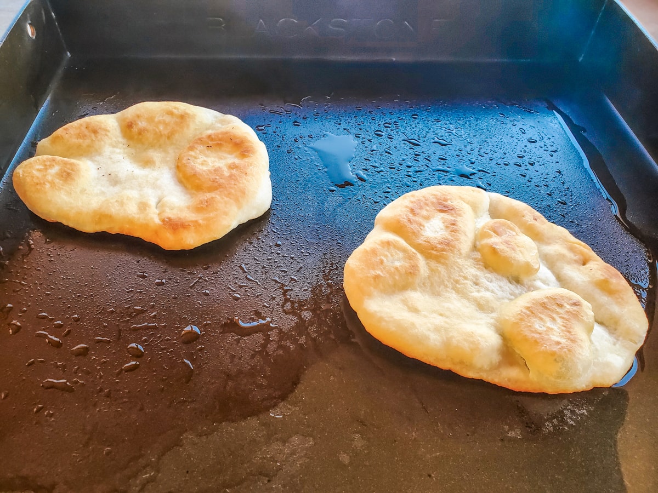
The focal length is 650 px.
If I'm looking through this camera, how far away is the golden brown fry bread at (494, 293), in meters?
0.387 meters.
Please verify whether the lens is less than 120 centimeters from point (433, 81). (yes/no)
Yes.
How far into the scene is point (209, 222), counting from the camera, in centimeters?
41.8 centimeters.
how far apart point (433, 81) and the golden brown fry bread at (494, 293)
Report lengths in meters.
0.251 meters.
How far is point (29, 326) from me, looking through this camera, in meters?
0.385 meters.
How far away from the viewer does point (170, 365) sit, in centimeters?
37.6 centimeters.
